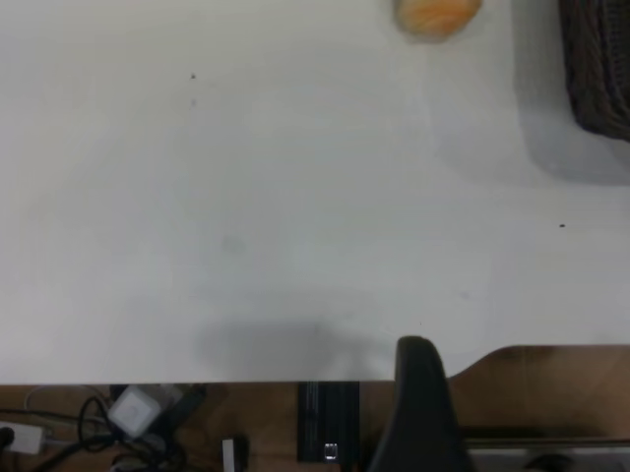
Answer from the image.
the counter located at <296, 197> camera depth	45.3 centimeters
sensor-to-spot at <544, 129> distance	46.2 centimeters
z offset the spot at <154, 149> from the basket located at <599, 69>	8.7 centimeters
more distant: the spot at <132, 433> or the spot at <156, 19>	the spot at <132, 433>
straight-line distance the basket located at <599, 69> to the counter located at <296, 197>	21.7 centimeters
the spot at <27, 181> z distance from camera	45.1 centimeters
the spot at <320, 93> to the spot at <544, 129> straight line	17.3 centimeters
